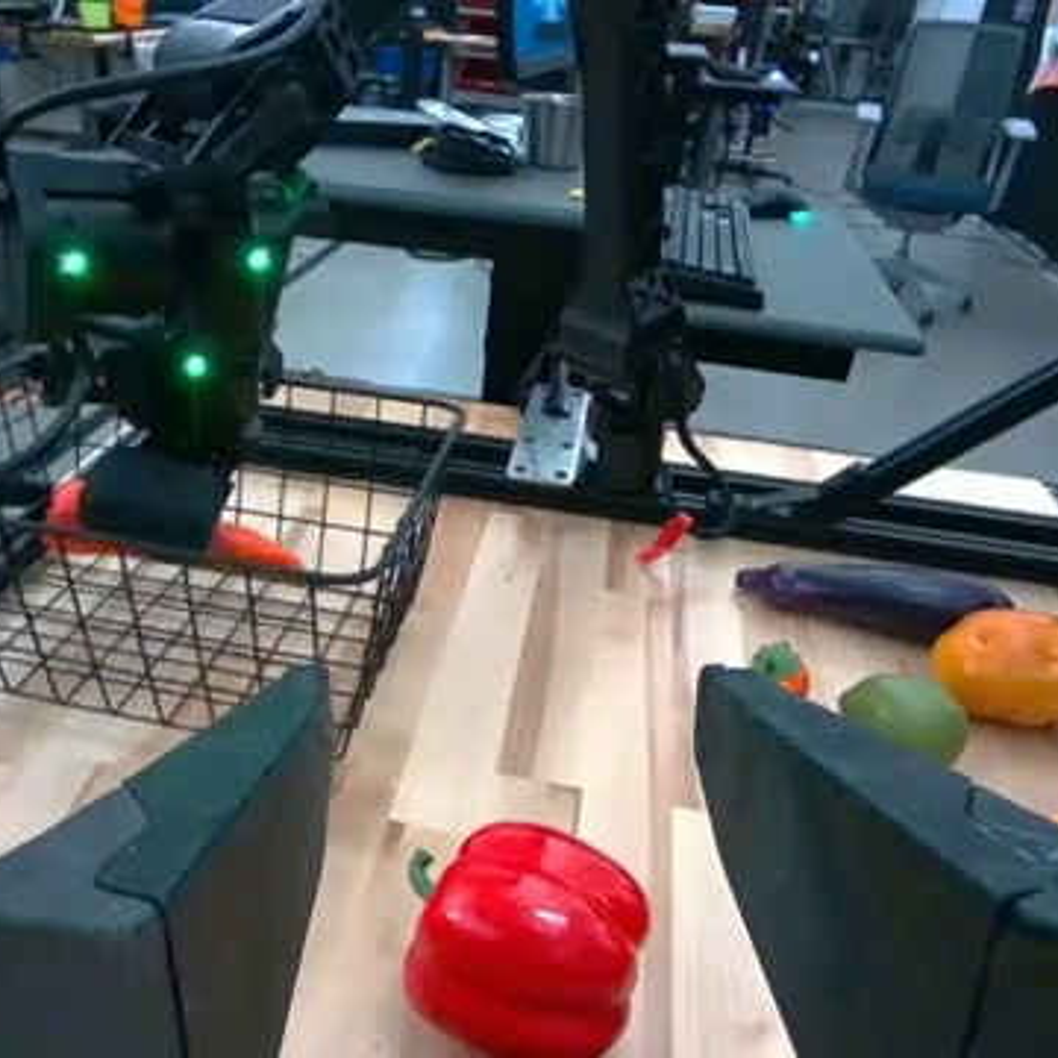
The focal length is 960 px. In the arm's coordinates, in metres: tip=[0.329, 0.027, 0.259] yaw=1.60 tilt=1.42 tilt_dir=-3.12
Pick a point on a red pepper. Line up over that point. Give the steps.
Red pepper: pixel (536, 912)
Where the gripper would land: below the picture
Error right in the picture: about 0.040 m
Error up in the picture: about 0.137 m
Picture right, in the arm's axes = (cos(yaw), sin(yaw)) = (cos(1.60), sin(1.60)) = (-0.029, 1.000)
Picture up, in the arm's axes = (-sin(yaw), cos(yaw)) = (-1.000, -0.029)
Move = error right * picture right + error up * picture up = 0.040 * (-0.029, 1.000) + 0.137 * (-1.000, -0.029) = (-0.138, 0.036) m
Goal = tip + move = (0.329, 0.027) + (-0.138, 0.036) = (0.191, 0.063) m
Length of the move = sqrt((-0.138)^2 + 0.036^2) = 0.143 m
Lined up before moving (within 0.02 m)? 0.143 >= 0.02, so no
